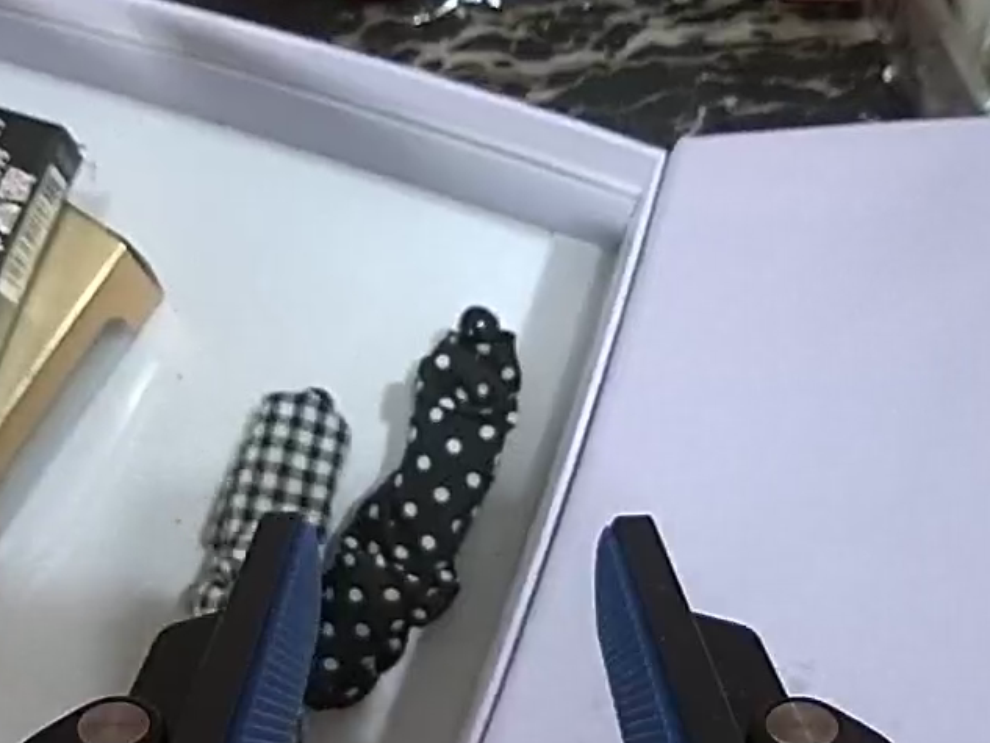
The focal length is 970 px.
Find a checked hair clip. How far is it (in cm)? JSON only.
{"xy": [274, 487], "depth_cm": 21.7}
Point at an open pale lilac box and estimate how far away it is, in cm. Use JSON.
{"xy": [227, 71], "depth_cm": 24.2}
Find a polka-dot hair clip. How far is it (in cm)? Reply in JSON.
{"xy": [413, 516], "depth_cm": 21.5}
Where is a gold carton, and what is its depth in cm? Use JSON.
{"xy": [53, 346], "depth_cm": 21.3}
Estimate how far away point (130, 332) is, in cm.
25.2
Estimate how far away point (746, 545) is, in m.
0.152
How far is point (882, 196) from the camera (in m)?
0.167
